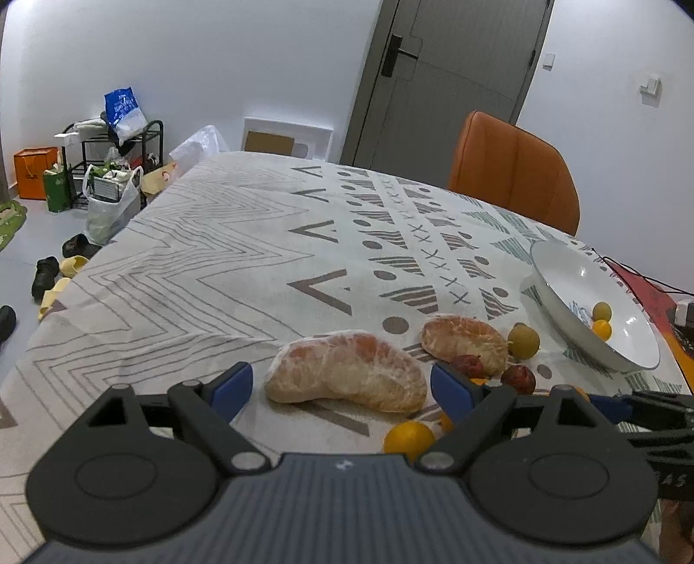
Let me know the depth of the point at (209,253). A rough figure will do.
23 centimeters
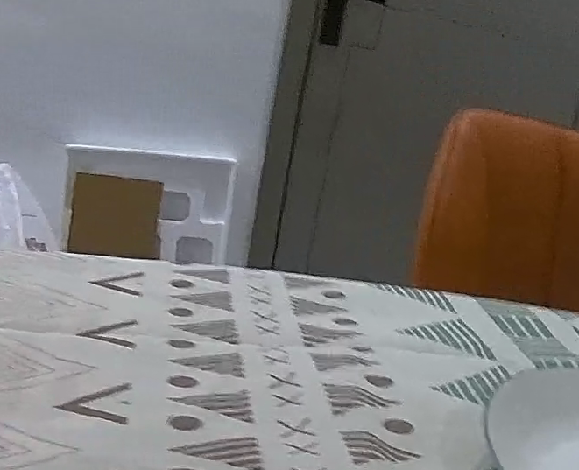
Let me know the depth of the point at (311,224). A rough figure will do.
182 centimeters
